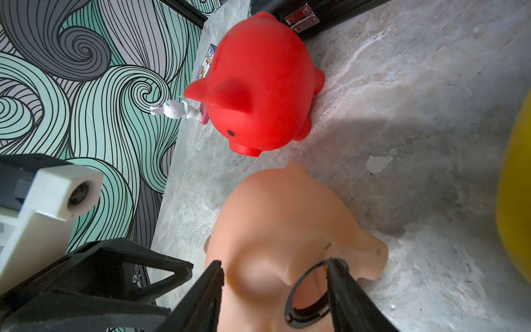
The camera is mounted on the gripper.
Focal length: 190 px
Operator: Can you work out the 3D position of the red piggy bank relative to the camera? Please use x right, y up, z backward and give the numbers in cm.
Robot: (-1.0, 5.6, -15.3)
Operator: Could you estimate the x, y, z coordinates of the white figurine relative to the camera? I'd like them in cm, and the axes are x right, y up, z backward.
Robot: (-18.6, 9.9, -36.8)
